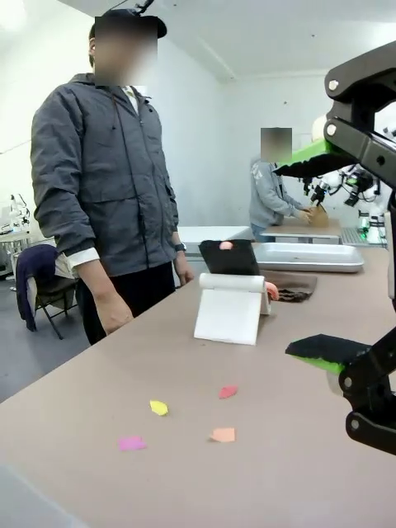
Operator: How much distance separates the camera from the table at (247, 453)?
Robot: Approx. 0.239 meters
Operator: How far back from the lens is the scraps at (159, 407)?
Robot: Approx. 0.310 meters
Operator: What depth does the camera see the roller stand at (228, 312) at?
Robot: Approx. 0.477 meters
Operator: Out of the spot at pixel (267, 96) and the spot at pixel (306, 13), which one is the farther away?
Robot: The spot at pixel (267, 96)
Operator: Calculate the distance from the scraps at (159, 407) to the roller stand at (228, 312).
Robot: Approx. 0.206 meters
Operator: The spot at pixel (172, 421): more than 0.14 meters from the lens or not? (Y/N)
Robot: Y
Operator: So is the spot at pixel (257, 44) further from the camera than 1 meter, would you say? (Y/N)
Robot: Y
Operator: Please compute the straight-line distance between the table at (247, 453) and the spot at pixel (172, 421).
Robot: Approx. 0.090 meters
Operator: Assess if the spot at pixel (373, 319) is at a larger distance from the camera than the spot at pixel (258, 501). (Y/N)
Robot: Y
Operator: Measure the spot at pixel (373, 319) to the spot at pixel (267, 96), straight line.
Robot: Approx. 3.914 meters
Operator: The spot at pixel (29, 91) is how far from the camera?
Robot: Approx. 2.264 meters
